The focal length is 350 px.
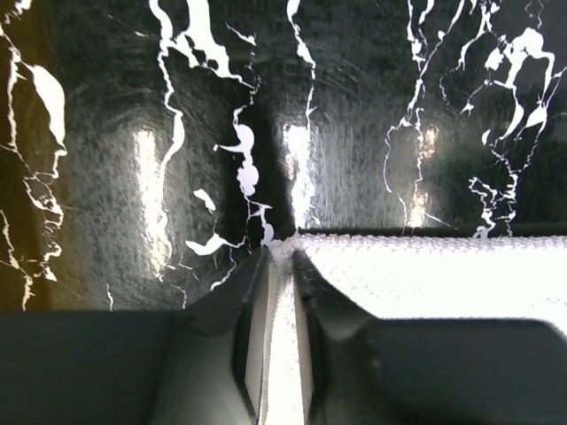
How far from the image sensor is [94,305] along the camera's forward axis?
5.95 inches

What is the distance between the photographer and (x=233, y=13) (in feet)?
0.393

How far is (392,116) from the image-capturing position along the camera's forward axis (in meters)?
0.140

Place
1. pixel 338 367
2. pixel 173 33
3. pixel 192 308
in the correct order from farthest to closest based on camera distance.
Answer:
pixel 173 33
pixel 192 308
pixel 338 367

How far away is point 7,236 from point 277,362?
12.7cm

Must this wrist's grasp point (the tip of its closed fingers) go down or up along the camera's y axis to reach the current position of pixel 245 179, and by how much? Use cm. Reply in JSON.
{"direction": "up", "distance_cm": 3.4}

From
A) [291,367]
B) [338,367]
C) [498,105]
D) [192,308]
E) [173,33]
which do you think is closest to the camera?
[338,367]

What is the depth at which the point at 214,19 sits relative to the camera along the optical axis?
0.120m

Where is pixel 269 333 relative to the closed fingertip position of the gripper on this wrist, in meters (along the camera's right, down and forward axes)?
(-0.005, 0.035, 0.011)

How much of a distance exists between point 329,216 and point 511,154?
0.087 metres

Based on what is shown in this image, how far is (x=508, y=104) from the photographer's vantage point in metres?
0.144

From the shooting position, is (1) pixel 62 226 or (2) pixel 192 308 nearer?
(2) pixel 192 308

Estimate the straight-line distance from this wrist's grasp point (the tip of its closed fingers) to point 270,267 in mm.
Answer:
7

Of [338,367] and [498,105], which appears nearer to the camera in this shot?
[338,367]

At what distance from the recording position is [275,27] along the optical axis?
0.403 feet

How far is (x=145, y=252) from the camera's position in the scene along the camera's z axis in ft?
0.478

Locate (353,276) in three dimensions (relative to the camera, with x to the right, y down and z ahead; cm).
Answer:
(3.1, 2.7, 15.6)

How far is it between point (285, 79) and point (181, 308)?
0.357 feet

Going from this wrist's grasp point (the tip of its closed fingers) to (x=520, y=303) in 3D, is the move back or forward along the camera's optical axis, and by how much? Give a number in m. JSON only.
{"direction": "forward", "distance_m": 0.021}

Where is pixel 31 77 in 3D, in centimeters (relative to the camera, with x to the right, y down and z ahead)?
(-8.8, -4.8, 11.8)

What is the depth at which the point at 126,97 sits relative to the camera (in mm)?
124

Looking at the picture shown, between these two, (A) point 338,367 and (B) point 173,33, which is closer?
(A) point 338,367

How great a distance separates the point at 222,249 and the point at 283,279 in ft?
0.099

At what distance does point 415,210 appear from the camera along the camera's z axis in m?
0.156

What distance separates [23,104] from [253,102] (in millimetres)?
81

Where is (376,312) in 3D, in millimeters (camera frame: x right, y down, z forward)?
(43, 45, 162)

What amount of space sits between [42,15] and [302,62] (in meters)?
0.088
